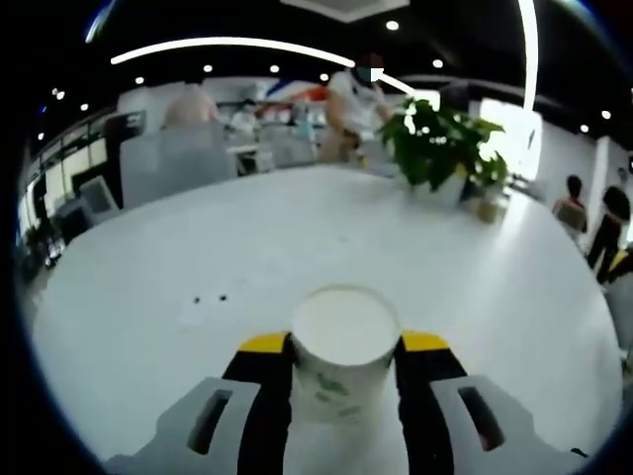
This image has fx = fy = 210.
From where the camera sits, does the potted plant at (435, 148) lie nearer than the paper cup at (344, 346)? no
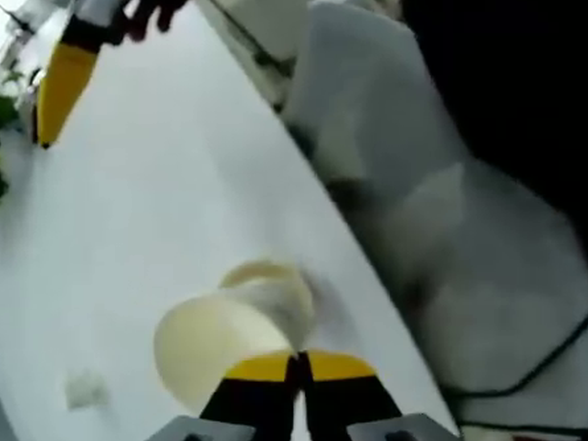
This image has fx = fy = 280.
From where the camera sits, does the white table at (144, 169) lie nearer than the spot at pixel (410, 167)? no
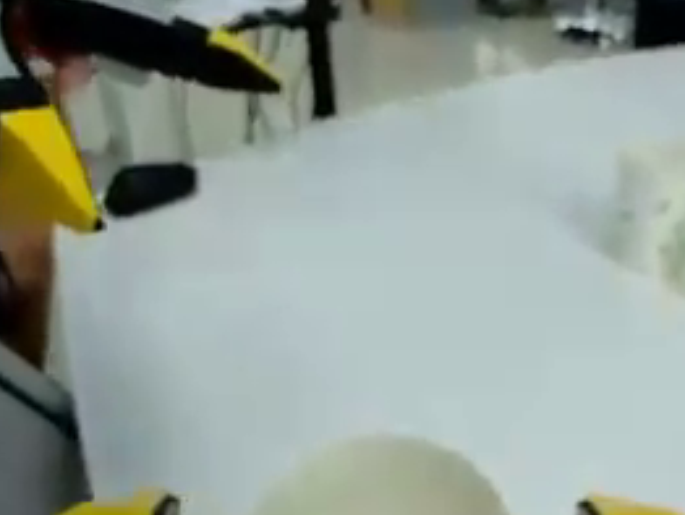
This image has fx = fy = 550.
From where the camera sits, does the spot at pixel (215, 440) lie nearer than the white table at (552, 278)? yes
